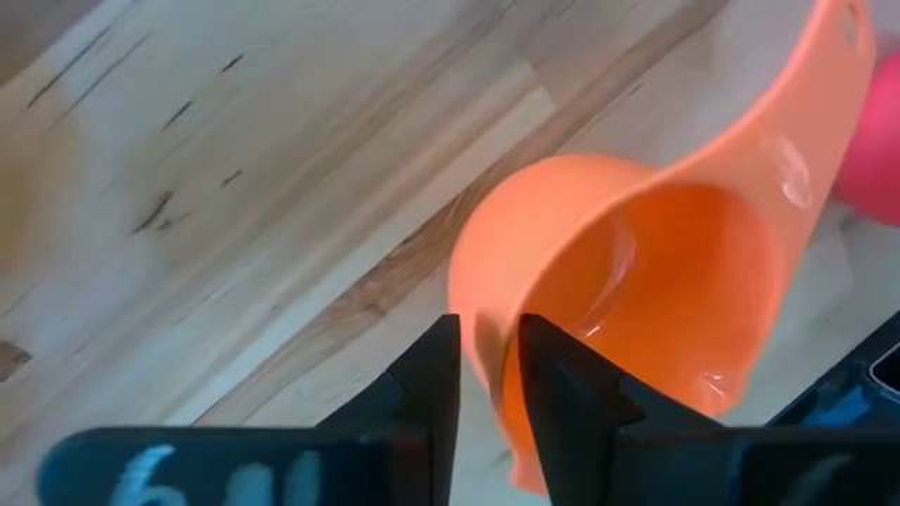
Centering the tool tip on the handle @ (823,70) calls for a sideways translation of 75 mm to the right.
For the fingers to point right at the handle @ (823,70), the wrist-cam view says move up.
The handle @ (823,70) has a depth from the camera of 103 mm.
